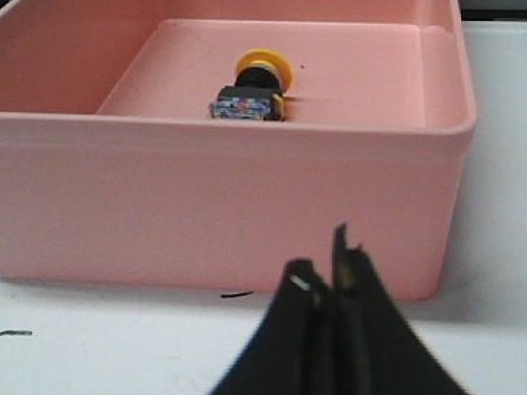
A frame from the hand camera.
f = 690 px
the pink bin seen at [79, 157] forward distance from tips along the gripper's pointing direction (cm): 16
L/R of the pink bin w.r.t. gripper: left
